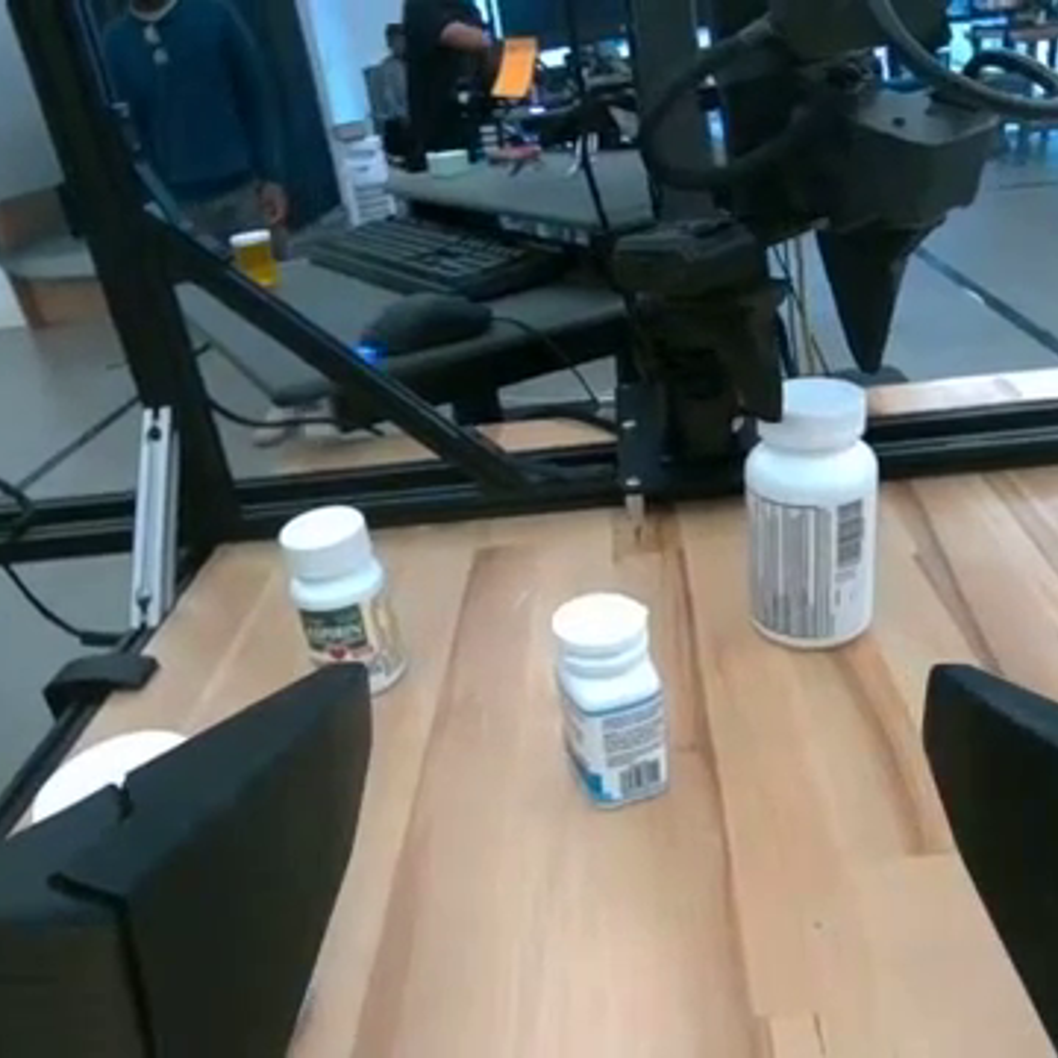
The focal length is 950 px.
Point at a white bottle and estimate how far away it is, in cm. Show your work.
Pixel: (815, 459)
Endpoints: (812, 380), (812, 648)
Size in the image = 648 - 380 = 268 px
Real size: about 13.8 cm
Distance from the camera = focal length * real size / size in the image = 950 * 13.8 / 268 = 48.9 cm
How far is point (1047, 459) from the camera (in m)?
0.651
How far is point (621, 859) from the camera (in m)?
0.388
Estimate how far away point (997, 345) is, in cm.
324.6
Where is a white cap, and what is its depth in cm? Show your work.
Pixel: (827, 401)
Endpoints: (783, 414), (865, 414)
Size in the image = 865 - 783 = 82 px
Real size: about 3.9 cm
Distance from the camera = focal length * real size / size in the image = 950 * 3.9 / 82 = 45.2 cm
